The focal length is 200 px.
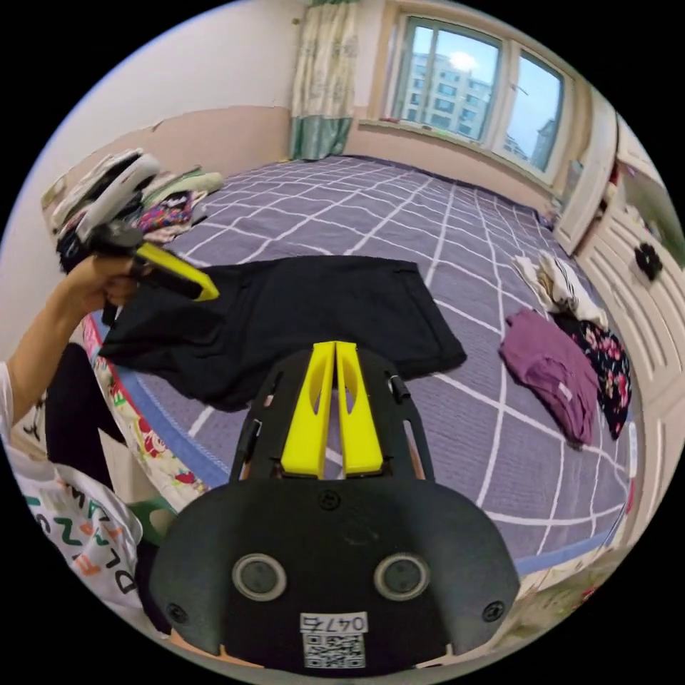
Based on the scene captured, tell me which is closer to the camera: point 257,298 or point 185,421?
point 185,421

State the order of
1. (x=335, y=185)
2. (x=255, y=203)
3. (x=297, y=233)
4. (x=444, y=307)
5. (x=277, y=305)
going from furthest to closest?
(x=335, y=185) > (x=255, y=203) > (x=297, y=233) > (x=444, y=307) > (x=277, y=305)

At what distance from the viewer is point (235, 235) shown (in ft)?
1.76

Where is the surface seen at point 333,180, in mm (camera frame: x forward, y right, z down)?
(975, -63, -1011)

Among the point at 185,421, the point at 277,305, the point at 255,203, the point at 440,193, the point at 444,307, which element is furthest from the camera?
the point at 440,193

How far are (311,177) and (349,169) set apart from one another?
0.49 m

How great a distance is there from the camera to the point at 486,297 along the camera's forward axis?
0.47m

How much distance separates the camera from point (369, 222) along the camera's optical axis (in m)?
0.65

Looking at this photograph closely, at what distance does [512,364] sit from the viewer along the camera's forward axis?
33.4 cm

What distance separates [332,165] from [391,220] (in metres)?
1.32

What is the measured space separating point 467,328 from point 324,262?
360 mm

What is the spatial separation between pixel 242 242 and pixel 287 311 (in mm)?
364

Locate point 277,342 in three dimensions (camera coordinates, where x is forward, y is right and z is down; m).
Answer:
(0.308, -0.106, -0.007)

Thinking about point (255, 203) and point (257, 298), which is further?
point (255, 203)

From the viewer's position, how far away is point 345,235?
0.57 meters

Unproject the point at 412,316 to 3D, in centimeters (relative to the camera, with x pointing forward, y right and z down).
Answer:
(37.1, 13.1, -5.8)

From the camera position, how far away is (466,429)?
0.28 m

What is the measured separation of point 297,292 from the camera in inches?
14.94

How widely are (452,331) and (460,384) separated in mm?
123

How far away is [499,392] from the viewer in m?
0.32

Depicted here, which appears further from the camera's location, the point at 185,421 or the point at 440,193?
the point at 440,193

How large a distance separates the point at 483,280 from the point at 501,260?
265 mm

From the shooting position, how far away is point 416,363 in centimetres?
31.9
